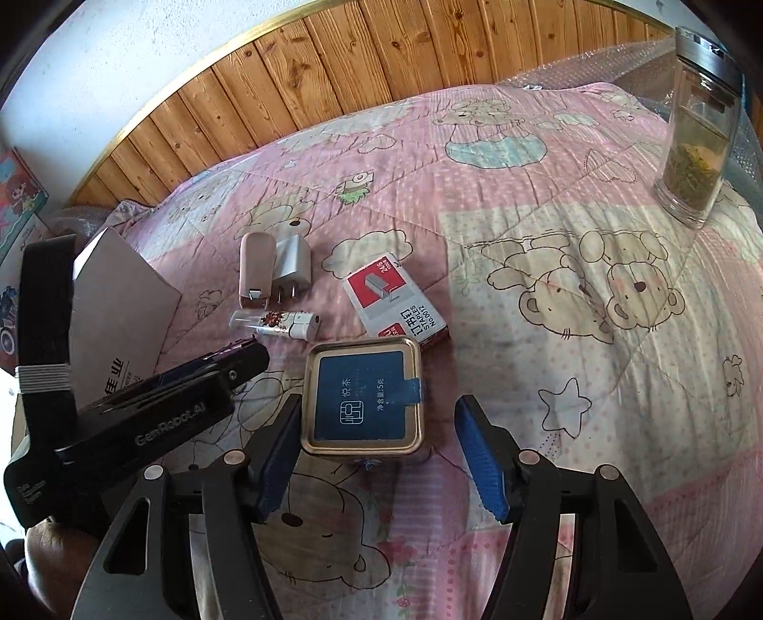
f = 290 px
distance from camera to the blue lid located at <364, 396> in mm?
~107 millimetres
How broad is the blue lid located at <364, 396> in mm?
~47 millimetres
